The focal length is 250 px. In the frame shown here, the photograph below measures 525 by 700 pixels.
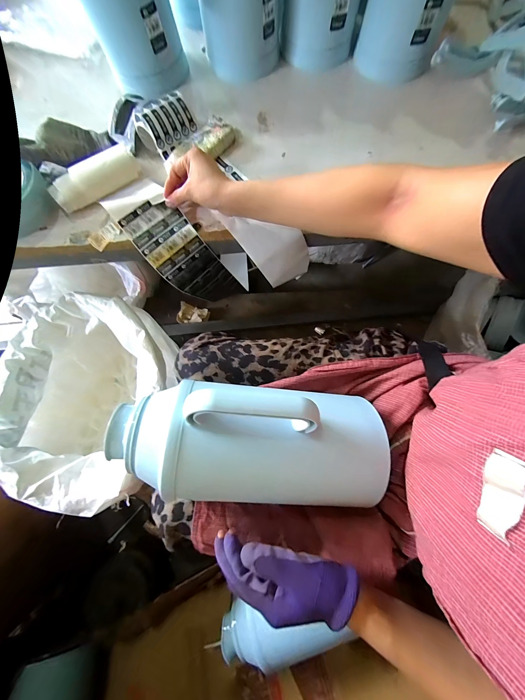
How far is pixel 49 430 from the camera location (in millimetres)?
526

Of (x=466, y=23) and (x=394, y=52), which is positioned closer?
(x=394, y=52)

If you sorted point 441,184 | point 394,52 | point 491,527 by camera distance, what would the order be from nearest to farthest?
point 491,527 < point 441,184 < point 394,52

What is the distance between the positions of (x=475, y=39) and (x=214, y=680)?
1.60 m

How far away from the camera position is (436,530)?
225mm

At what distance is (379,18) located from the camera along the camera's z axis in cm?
45.6

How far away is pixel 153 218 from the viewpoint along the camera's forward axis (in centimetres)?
42.7

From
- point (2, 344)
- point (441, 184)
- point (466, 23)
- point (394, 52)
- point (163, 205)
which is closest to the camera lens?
point (441, 184)

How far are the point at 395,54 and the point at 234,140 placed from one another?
1.160 feet

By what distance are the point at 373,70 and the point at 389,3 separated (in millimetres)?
85

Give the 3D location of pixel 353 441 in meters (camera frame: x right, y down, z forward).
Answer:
(0.115, 0.116, 0.312)

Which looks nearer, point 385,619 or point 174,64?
point 385,619

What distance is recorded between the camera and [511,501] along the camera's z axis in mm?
172

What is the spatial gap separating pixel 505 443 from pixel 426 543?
129 mm

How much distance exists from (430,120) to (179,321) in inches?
32.87

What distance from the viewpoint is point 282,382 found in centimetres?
39.5

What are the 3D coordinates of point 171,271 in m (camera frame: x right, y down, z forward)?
(-0.169, -0.146, 0.460)

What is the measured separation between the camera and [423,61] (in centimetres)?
49.8

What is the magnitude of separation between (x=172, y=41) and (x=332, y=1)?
30.2cm

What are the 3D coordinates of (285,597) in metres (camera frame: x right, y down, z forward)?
(0.024, 0.259, 0.259)

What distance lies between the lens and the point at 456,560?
0.20 metres

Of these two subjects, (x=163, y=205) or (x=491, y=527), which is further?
(x=163, y=205)

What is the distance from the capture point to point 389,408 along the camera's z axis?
1.238ft
